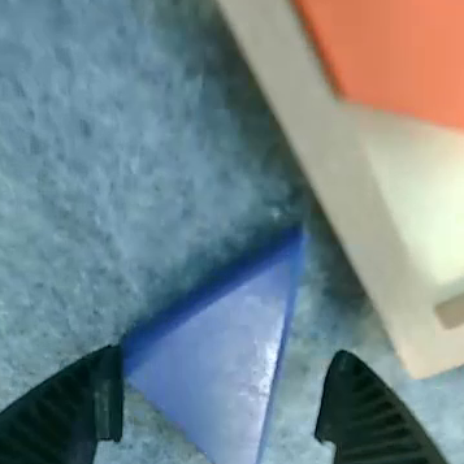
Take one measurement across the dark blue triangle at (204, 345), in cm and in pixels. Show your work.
Physical span ≈ 3.1 cm
Edge pixels: (130, 330), (281, 362)
Span in the image = √((281 − 130)² + (362 − 330)²) = 154 px
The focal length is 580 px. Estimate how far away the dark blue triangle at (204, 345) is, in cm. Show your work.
Depth = focal length × physical span ÷ span in the image = 580 × 3.1 ÷ 154 = 11.7 cm
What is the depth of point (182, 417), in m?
0.124
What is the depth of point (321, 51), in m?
0.089
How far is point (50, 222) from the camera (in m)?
0.113
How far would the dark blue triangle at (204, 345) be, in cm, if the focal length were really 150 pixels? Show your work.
Depth = focal length × physical span ÷ span in the image = 150 × 3.1 ÷ 154 = 3.0 cm
